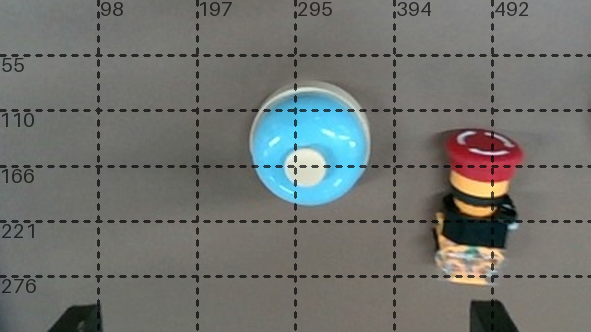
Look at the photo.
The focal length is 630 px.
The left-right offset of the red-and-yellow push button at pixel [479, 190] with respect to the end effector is 0.088 meters to the right.
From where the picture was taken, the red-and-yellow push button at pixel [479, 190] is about 0.311 meters away.
